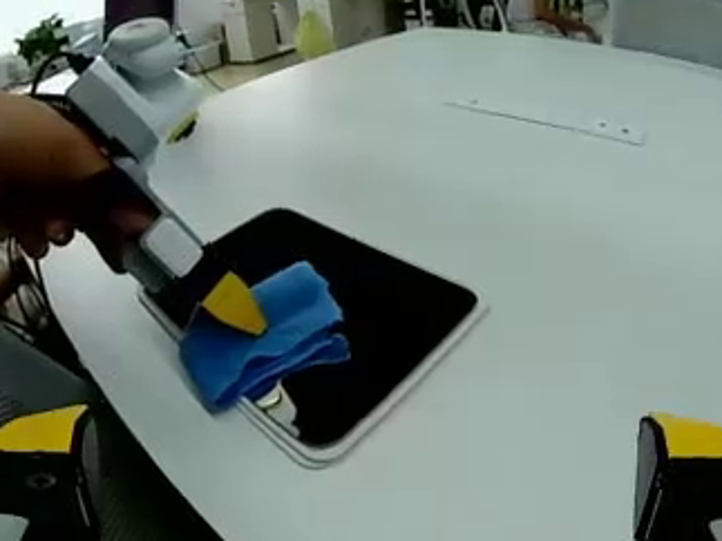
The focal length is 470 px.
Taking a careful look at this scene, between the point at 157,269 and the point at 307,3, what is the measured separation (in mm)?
3863

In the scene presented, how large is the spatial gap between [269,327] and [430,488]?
0.138 m

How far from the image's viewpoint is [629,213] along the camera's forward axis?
0.387 meters

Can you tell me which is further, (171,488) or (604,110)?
(604,110)

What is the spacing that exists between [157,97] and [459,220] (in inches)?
10.55

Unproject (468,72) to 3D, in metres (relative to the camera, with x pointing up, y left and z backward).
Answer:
(0.358, -0.202, -0.795)

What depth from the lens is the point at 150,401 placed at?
269 millimetres

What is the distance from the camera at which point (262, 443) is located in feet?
0.799

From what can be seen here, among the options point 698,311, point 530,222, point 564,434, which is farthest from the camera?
point 530,222

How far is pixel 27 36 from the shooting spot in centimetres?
209.2

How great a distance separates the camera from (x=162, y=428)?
0.252 m

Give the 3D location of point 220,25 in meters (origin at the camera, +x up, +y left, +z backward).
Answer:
(2.450, 1.421, -4.144)

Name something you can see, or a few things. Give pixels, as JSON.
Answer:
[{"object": "dark rectangular mirror", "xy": [354, 316]}]

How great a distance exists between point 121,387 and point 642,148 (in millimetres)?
590

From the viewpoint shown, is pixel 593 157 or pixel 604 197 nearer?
pixel 604 197

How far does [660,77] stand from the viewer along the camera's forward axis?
0.748 metres

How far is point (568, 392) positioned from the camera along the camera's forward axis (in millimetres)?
251

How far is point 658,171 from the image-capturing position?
447 mm
